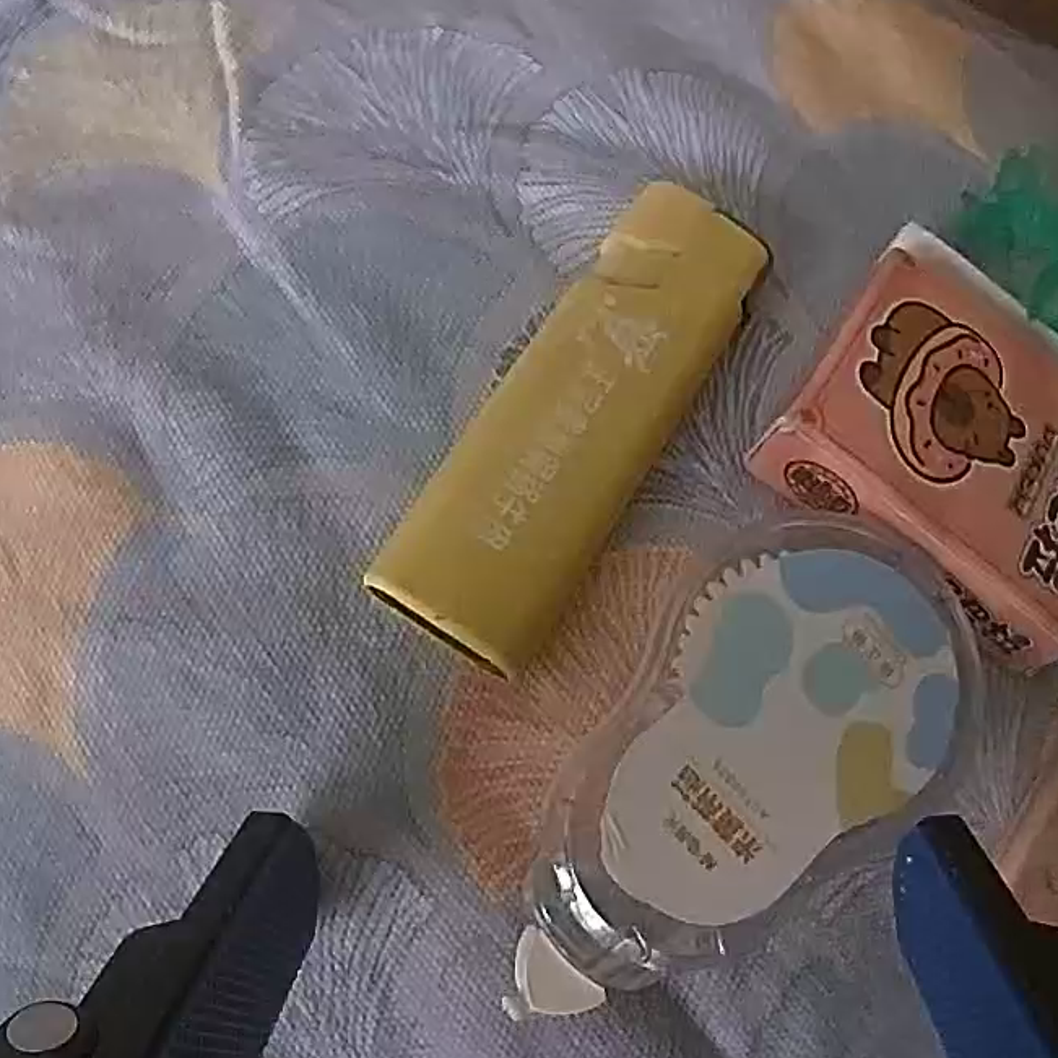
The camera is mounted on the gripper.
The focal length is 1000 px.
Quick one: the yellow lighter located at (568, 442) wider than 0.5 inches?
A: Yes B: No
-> A
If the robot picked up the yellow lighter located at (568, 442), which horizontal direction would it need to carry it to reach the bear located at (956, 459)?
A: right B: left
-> A
